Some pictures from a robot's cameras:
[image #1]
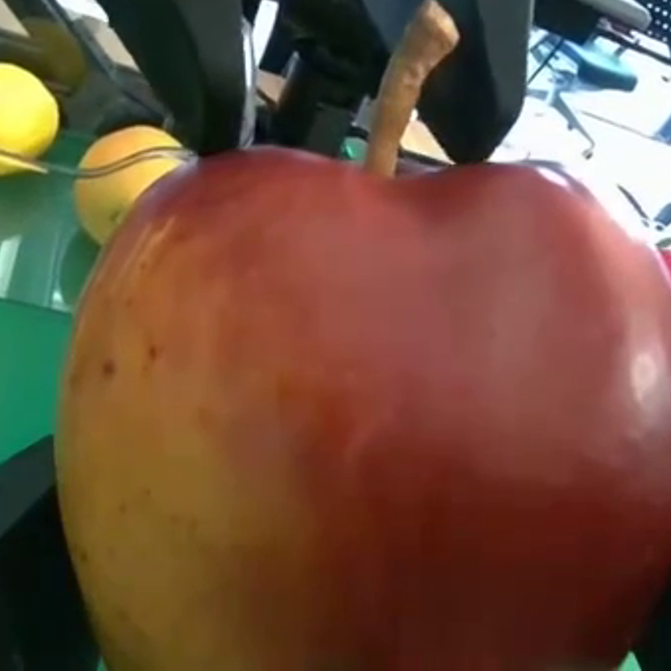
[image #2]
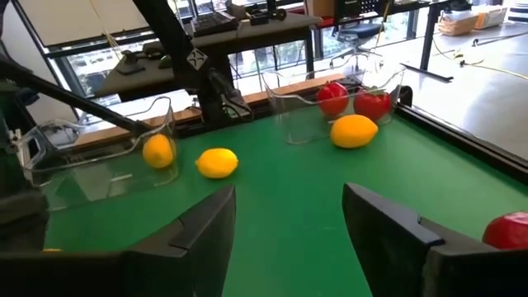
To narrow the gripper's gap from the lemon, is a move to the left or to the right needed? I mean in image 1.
Left.

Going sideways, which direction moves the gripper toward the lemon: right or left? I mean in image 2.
Right.

